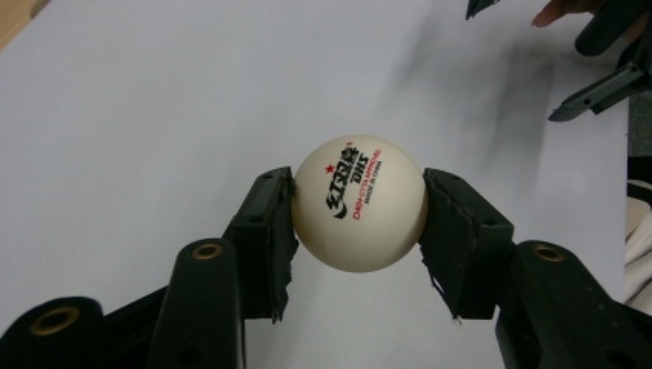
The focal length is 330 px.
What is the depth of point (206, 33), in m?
0.29
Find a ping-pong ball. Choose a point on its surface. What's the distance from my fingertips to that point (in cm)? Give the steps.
Where the fingertips would meet: pixel (356, 204), depth ≈ 11.2 cm
Ping-pong ball: pixel (360, 197), depth ≈ 7.8 cm
Forward = object depth - fingertip depth = 7.8 - 11.2 = -3.4 cm
Right of the fingertips ≈ -0.2 cm
Down from the fingertips ≈ -0.4 cm
Straight-line distance = √(forward² + right² + down²) = √((-3.4)² + (-0.2)² + (-0.4)²) = 3.4 cm
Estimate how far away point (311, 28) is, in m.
0.29
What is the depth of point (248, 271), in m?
0.07
